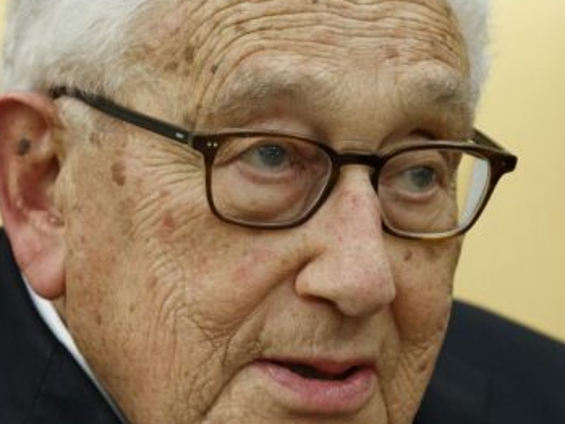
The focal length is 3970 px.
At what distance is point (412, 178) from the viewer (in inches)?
172

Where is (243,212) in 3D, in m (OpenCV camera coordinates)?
(-0.04, 0.00, 4.16)

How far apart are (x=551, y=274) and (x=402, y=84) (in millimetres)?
1654

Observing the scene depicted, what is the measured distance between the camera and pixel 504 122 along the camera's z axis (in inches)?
233

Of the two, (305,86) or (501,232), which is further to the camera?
(501,232)

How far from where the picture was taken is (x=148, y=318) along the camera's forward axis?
4.23m

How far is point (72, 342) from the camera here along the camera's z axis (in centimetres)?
459

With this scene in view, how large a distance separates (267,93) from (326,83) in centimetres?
6

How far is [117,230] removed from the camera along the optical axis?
4.26 meters

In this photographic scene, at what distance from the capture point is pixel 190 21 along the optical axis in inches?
166

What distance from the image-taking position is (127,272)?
14.0 feet

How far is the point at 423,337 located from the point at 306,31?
1.40ft

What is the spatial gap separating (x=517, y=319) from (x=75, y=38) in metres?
1.72

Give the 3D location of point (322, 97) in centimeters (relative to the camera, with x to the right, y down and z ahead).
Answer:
(4, -12, 416)

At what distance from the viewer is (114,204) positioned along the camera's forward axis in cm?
426

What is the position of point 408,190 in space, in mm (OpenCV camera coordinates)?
(139, -24, 4369)

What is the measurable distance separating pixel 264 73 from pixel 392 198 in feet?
0.88

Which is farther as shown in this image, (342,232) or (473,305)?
(473,305)

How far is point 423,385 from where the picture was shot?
448cm

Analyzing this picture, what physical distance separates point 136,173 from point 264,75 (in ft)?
0.62

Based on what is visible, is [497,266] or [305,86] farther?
[497,266]
